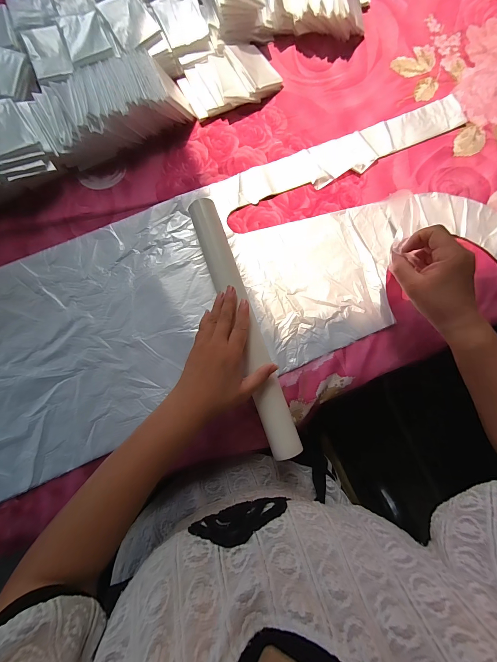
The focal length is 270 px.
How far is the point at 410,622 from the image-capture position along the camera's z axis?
0.177 meters

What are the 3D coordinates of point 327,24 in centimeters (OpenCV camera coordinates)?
(12.4, -48.2, 43.2)

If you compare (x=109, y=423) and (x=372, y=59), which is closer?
(x=109, y=423)

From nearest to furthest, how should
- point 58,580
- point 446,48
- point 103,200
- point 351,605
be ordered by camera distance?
point 351,605 → point 58,580 → point 103,200 → point 446,48

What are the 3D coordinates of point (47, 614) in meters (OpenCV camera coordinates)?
(-0.148, 0.209, 0.202)

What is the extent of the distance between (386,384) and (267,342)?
2.479 ft

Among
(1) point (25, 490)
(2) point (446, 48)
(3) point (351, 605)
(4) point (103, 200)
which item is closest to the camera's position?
(3) point (351, 605)

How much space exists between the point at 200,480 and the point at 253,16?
0.708 metres

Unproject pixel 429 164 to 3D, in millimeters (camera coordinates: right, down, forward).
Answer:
(286, -264, 434)

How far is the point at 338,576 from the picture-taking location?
204 mm

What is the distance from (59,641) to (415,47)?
2.810ft

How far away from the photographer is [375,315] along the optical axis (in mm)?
394

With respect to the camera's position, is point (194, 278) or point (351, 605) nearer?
point (351, 605)

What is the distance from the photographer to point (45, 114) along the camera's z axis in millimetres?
393

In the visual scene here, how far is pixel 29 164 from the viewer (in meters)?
0.384

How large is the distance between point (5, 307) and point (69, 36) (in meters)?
0.406

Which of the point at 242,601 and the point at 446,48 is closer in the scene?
the point at 242,601

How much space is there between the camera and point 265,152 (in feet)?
1.423

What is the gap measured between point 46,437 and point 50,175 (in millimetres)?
373

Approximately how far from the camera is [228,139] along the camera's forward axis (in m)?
0.435

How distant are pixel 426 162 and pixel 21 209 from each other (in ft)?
2.041

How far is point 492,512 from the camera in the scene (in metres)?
0.250

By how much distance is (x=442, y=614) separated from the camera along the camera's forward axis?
18.3 centimetres
